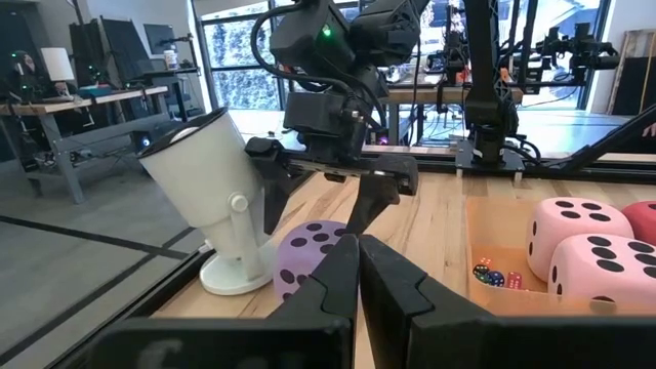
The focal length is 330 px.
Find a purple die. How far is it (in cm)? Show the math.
Location: (311, 240)
Opposite edges: (274, 283), (326, 221)
Size in pixels = √((326 - 274)² + (283 - 221)²) = 81 px
Real size ≈ 8.5 cm
Distance from the camera = focal length × real size / size in pixels = 330 × 8.5 / 81 = 34.6 cm
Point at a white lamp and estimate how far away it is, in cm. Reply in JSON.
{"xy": [197, 162], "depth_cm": 32.3}
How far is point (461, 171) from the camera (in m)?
0.67
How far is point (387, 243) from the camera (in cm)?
47.0
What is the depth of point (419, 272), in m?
0.08
